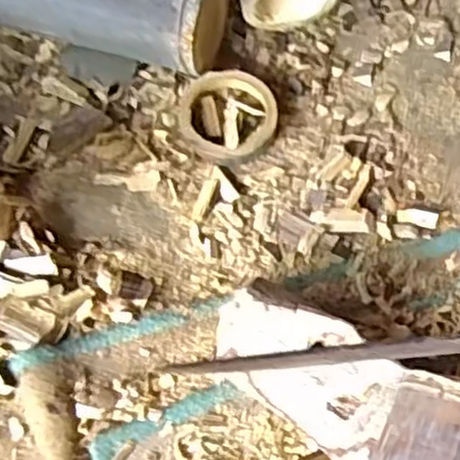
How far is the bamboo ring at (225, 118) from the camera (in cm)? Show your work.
Edge pixels: (177, 116), (279, 116)
Physical span ≈ 8.3 cm
Apparent span = 279 - 177 = 102 px
Focal length ≈ 720 px
Depth = focal length × physical span / apparent span = 720 × 8.3 / 102 = 58.6 cm
